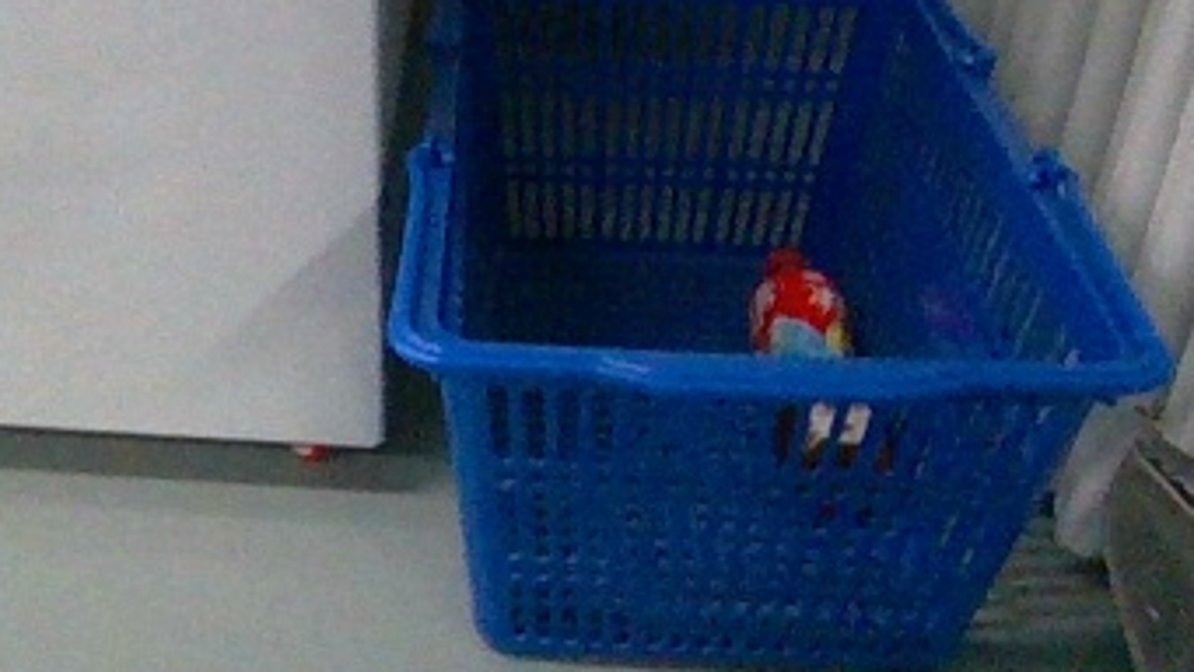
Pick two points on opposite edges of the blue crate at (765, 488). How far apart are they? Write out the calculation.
Physical size: about 32.8 cm
Edges: (398, 286), (1153, 328)
Apparent size = sqrt((1153 - 398)^2 + (328 - 286)^2) = 756 px
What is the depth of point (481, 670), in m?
0.759
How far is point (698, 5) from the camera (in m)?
0.943
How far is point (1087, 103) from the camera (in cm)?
79.0
